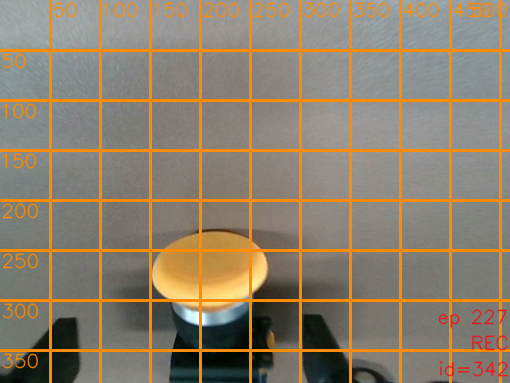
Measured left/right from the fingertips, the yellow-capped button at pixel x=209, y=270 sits 0.3in right.
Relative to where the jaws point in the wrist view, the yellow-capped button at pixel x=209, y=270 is 1.4in up.
